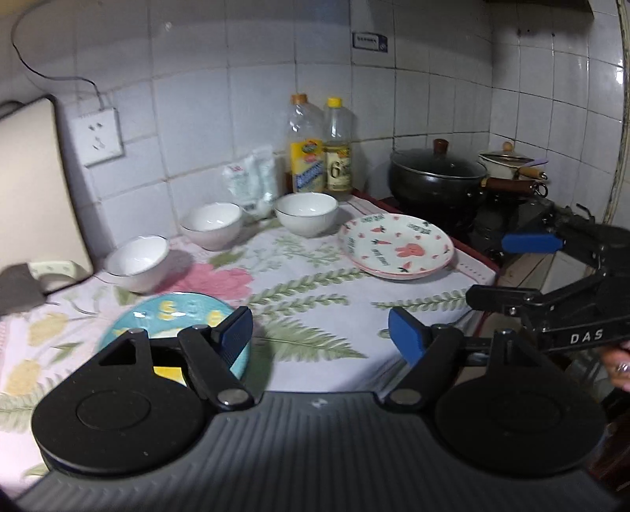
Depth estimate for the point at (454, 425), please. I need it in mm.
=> 48
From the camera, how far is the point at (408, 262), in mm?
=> 473
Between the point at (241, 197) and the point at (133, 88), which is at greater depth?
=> point at (241, 197)
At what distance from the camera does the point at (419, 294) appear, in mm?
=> 408
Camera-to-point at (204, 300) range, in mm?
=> 354
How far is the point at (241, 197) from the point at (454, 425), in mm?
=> 572
